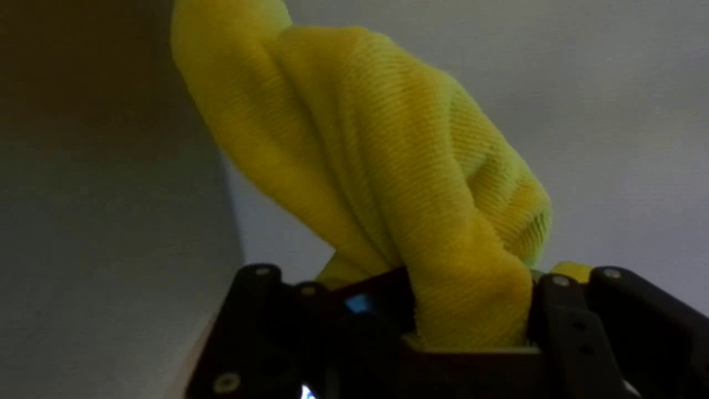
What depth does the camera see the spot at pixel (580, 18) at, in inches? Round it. Around 9 inches.
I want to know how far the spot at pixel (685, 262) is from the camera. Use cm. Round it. Around 32 centimetres.
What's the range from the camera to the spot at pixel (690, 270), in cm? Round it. Around 33 centimetres.
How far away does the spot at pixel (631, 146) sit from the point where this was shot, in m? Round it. Around 0.28 metres.
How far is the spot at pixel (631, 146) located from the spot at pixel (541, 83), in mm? Around 79 millimetres.
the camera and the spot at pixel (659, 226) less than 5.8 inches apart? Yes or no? No.
